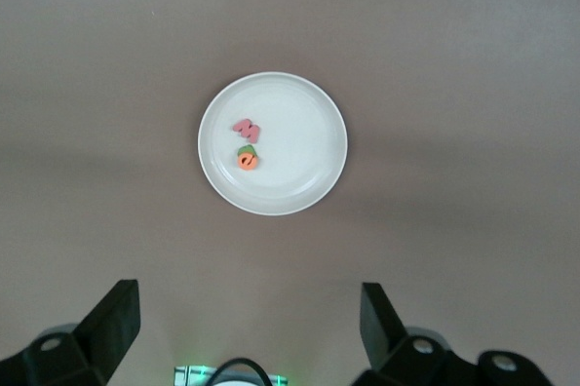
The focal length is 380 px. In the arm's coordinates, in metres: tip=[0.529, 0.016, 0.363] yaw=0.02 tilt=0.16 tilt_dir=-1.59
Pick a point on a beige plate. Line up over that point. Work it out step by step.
Beige plate: pixel (305, 114)
Going straight down, the gripper lands at: (268, 123)
Offset right in the image ≈ 0.050 m
Offset up in the image ≈ 0.012 m
Image right, in the arm's axes = (cos(yaw), sin(yaw)) = (cos(0.02), sin(0.02)) = (1.000, 0.020)
Image up, in the arm's axes = (-sin(yaw), cos(yaw)) = (-0.020, 1.000)
Move = offset right × image right + offset up × image up = 0.050 × (1.000, 0.020) + 0.012 × (-0.020, 1.000) = (0.050, 0.013) m
Target = tip + move = (0.529, 0.016) + (0.050, 0.013) = (0.579, 0.029) m
Distance to move = √(0.050² + 0.013²) = 0.052 m
Lined up before the move (within 0.02 m)? 0.052 ≥ 0.02, so no
